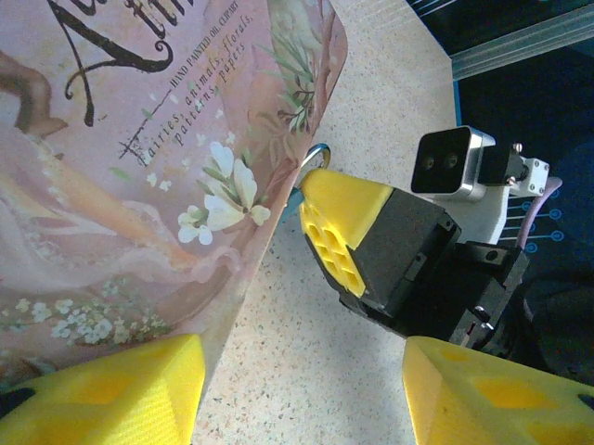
**Question:** the pink tin @ column 139, row 184 relative to the jaws, all three axes please
Give it in cm.
**Answer:** left by 4.3, up by 3.9 and forward by 2.0

